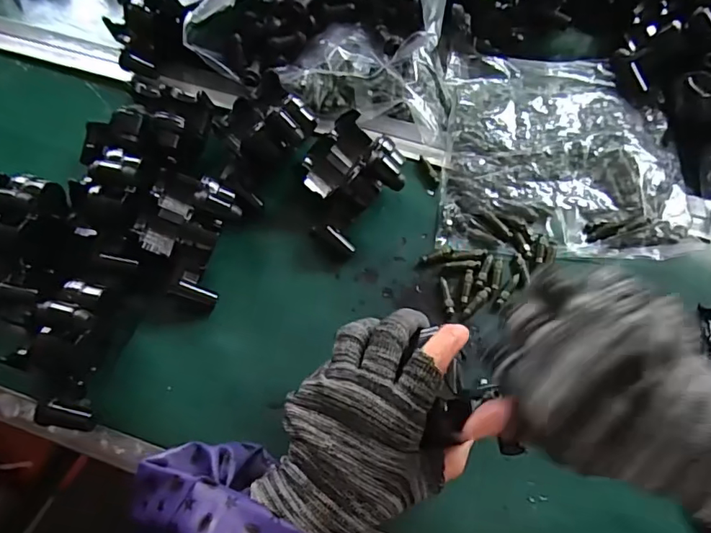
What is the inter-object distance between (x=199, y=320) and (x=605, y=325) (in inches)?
10.84

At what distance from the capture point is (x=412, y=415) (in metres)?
0.258

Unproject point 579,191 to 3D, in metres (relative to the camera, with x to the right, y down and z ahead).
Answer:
(0.174, -0.058, 0.387)

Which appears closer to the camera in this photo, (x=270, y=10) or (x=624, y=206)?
(x=624, y=206)

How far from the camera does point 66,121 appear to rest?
0.536 meters

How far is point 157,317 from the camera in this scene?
376 mm

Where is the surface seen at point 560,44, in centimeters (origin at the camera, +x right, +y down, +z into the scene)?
(20.0, -21.5, 48.6)

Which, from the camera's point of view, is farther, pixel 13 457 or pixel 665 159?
pixel 13 457

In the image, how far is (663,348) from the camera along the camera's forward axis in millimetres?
198

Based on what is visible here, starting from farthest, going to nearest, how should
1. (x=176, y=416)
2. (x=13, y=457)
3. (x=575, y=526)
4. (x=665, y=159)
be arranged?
(x=13, y=457) → (x=665, y=159) → (x=176, y=416) → (x=575, y=526)

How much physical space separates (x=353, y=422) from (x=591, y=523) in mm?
170

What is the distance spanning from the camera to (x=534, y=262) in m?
0.376

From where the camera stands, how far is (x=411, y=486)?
270 millimetres

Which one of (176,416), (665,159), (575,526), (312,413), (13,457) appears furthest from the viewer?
(13,457)

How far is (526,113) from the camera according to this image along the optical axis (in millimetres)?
417

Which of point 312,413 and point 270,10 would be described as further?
point 270,10

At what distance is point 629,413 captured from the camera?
19.4cm

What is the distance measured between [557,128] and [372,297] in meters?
0.206

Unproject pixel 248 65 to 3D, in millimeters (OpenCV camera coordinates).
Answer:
(-93, -175, 453)

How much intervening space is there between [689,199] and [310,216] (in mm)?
301

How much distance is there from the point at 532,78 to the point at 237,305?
1.082ft

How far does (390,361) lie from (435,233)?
153mm

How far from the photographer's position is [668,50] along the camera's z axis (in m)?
0.424
